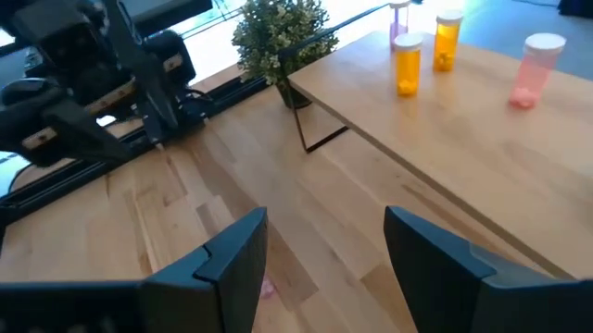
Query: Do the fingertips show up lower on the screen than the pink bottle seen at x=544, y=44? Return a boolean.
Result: true
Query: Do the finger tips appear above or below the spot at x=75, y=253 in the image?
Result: above
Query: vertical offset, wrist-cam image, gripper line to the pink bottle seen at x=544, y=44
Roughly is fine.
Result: 0.06 m up
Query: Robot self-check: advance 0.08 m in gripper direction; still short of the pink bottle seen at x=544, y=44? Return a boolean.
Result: true
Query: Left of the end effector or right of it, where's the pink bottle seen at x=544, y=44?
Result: right
